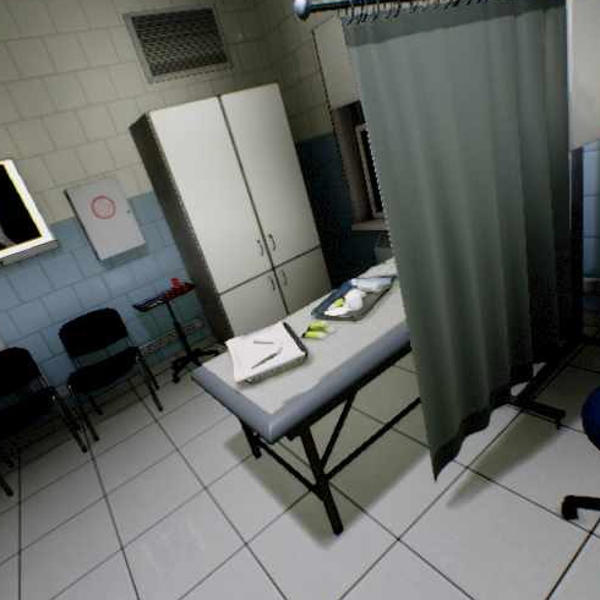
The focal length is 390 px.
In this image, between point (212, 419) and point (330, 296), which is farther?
point (212, 419)

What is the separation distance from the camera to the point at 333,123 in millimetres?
3611

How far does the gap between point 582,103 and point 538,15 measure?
1.39ft

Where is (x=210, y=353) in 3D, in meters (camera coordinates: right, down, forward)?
(-0.86, 0.51, 3.66)

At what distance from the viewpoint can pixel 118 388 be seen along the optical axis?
3.55 m

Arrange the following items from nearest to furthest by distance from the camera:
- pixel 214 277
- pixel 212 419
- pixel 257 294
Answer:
pixel 212 419
pixel 214 277
pixel 257 294

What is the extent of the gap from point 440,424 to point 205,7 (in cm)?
394

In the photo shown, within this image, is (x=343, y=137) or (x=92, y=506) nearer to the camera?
(x=92, y=506)

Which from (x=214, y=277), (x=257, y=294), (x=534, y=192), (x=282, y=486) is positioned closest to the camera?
(x=534, y=192)

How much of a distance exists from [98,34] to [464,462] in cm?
395

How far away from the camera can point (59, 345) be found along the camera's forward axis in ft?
10.6

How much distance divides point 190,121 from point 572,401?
3.13m

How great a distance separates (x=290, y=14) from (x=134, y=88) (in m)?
1.51

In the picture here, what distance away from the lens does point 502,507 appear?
1665 millimetres

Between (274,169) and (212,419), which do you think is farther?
(274,169)

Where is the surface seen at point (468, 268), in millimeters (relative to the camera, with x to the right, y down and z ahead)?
(655, -118, 1573)

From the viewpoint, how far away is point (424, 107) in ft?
4.35

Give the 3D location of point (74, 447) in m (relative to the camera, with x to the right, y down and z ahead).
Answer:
(-1.79, 1.17, 2.96)

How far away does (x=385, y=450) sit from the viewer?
6.97 feet

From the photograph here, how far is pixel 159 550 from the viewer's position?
189 centimetres

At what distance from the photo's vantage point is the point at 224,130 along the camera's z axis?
3.23 m

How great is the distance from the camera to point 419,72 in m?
1.29

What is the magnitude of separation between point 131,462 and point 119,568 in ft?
2.71
